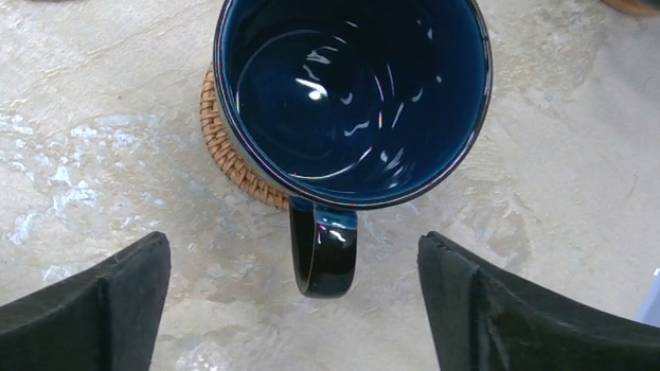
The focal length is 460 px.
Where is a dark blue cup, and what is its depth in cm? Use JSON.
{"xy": [351, 62], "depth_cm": 21.3}
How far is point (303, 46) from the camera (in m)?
0.216
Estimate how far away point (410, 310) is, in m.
0.245
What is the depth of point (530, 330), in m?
0.078
